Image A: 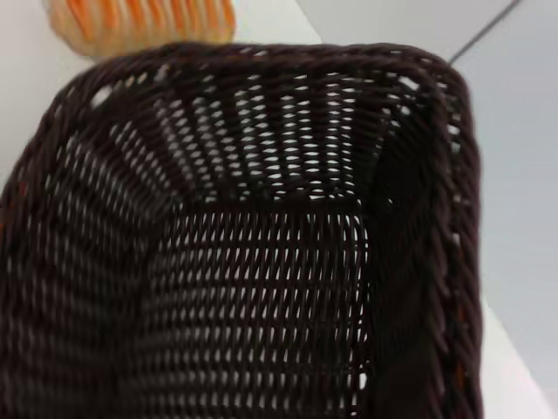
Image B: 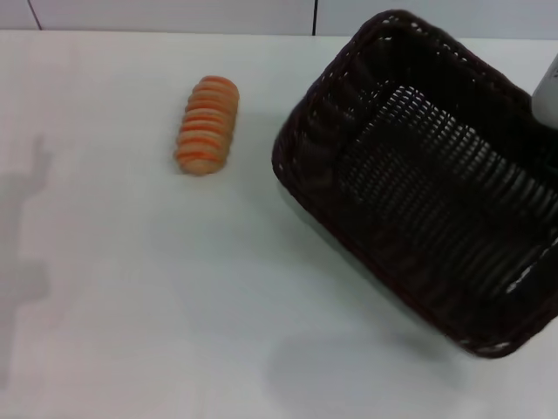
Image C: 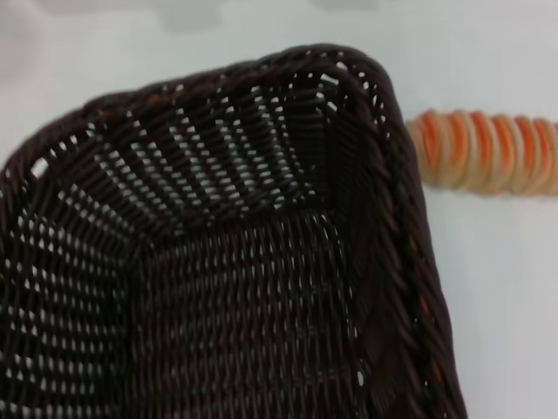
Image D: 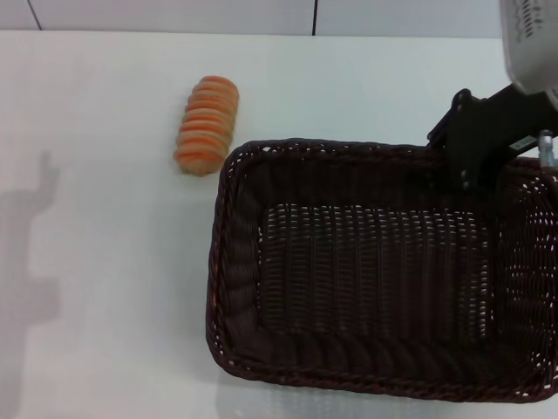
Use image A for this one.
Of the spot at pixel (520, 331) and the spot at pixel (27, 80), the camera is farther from the spot at pixel (520, 331).
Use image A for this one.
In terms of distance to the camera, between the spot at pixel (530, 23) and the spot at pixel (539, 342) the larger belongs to the spot at pixel (539, 342).
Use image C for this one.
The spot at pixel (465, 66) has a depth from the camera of 0.462 m.
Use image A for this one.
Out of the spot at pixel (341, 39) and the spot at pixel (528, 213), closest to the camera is the spot at pixel (528, 213).
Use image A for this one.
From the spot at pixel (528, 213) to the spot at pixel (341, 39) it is 0.232 m.
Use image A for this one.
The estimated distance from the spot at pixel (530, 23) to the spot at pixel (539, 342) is 0.266 m.
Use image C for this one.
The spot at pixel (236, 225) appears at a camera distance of 0.388 m.
